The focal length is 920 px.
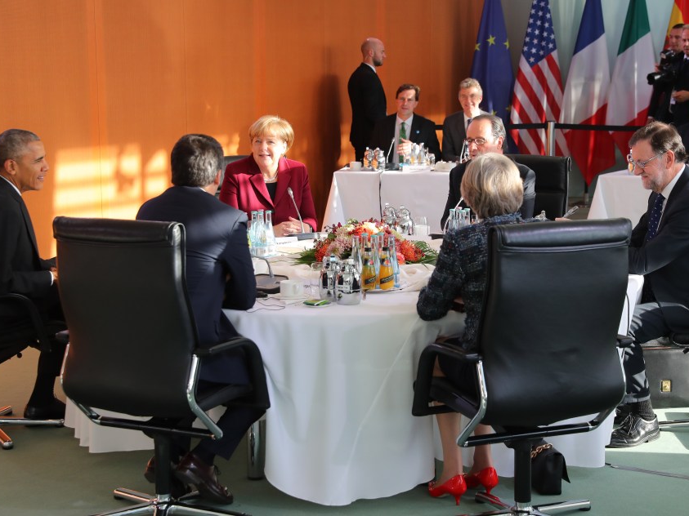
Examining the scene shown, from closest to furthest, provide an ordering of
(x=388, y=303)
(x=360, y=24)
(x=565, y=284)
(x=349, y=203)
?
(x=565, y=284) → (x=388, y=303) → (x=349, y=203) → (x=360, y=24)

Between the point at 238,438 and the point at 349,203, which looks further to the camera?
the point at 349,203

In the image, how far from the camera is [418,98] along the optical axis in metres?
8.44

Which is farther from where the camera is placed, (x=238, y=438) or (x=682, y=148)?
(x=682, y=148)

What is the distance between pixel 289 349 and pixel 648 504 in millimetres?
1404

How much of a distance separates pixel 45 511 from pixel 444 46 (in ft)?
28.4

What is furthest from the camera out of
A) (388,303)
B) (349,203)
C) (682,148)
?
(349,203)

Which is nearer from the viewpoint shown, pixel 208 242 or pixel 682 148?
pixel 208 242

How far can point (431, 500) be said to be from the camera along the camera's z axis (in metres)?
3.31

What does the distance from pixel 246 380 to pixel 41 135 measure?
381 centimetres

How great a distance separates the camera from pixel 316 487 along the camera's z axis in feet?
10.4

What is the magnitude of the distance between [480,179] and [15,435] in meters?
2.37

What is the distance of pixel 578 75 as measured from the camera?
10.5 metres

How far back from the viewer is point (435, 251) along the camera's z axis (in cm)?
410

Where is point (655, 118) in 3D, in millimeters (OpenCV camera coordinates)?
(3136, -1407, 9207)

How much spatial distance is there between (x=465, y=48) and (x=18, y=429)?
28.2 ft

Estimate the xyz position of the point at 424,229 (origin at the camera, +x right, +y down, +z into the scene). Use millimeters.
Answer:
(402, -141, 4589)

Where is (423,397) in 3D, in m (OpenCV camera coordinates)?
(0.26, 0.46, 3.03)

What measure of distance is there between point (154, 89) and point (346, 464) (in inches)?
186

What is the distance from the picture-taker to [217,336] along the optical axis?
3026mm

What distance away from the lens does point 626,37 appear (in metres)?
10.2

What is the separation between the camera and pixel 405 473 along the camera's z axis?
3.23 m

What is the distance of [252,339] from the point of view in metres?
3.13
